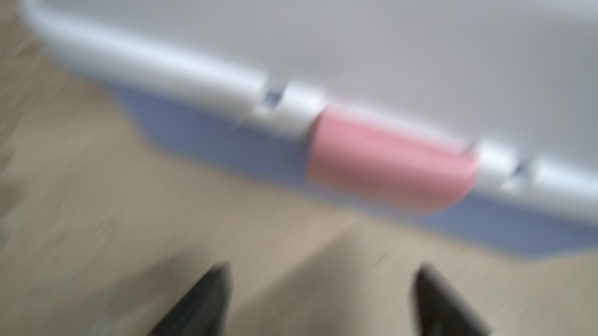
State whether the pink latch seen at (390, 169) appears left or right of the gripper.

My answer: right.

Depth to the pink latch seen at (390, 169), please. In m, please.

I'd estimate 0.077 metres.

